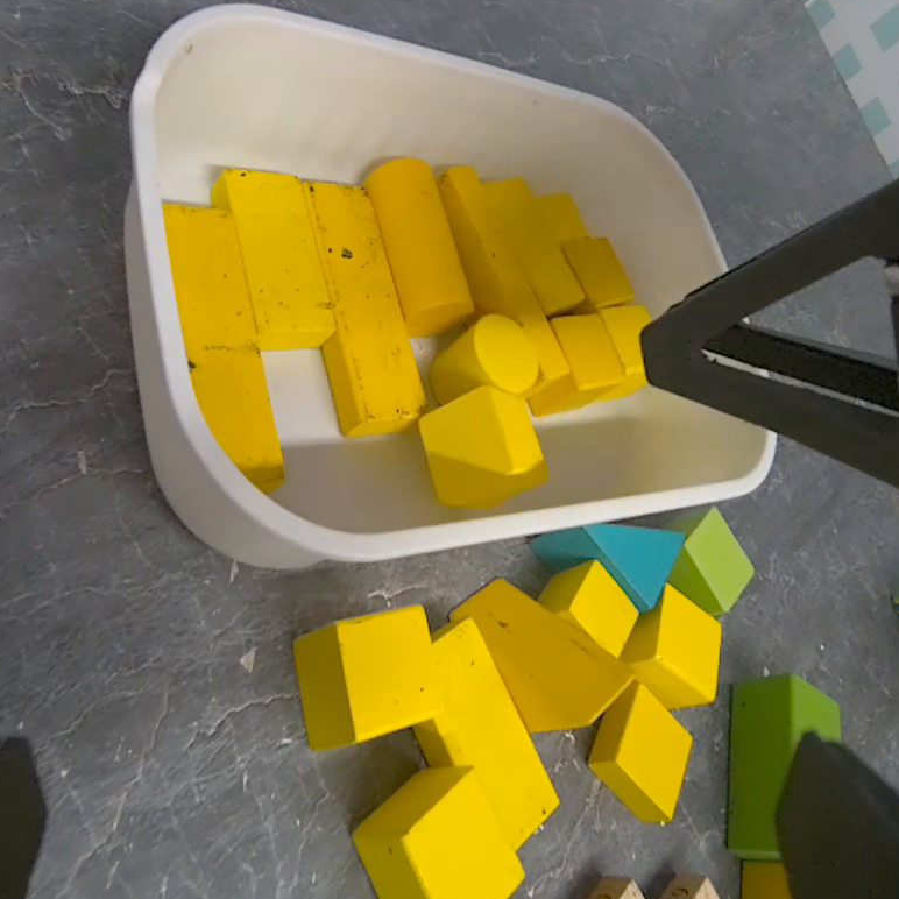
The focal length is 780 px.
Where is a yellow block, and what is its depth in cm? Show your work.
Location: (443, 869)
Opposite edges: (376, 892), (502, 834)
Span in pixels = √((502 - 376)² + (892 - 834)²) = 139 px
True span ≈ 3.7 cm
Distance = focal length × true span / span in pixels = 780 × 3.7 / 139 = 20.8 cm
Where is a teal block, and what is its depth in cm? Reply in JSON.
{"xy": [637, 553], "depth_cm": 28.7}
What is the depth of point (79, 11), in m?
0.29
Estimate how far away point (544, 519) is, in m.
0.22
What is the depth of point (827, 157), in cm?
61.5
